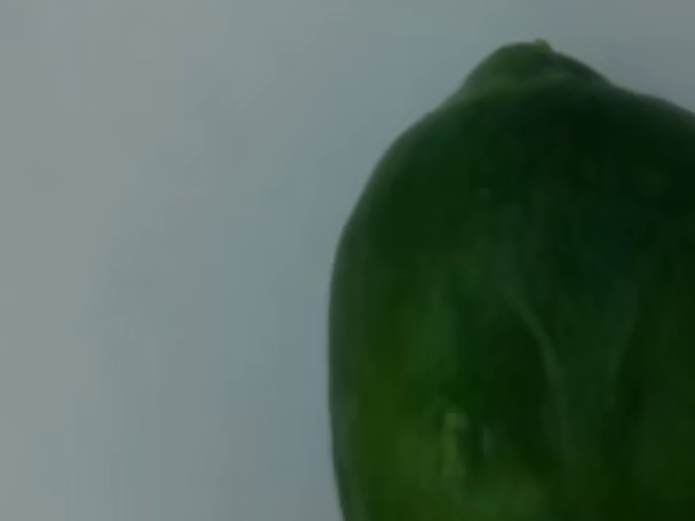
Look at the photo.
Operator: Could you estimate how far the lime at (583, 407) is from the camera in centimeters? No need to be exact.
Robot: In camera coordinates, the lime at (583, 407) has a depth of 14 cm.
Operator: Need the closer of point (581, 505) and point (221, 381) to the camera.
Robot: The nearer to the camera, of point (581, 505) and point (221, 381), is point (581, 505).
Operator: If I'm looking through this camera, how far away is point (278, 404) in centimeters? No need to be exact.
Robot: From the viewpoint of this photo, point (278, 404) is 21 cm away.
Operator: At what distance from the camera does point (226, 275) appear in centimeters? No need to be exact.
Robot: From where the picture was taken, point (226, 275) is about 22 cm away.
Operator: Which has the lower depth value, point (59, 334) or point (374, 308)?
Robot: Measured from the camera, the closer of point (59, 334) and point (374, 308) is point (374, 308).
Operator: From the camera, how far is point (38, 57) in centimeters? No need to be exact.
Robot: The camera is separated from point (38, 57) by 22 cm.
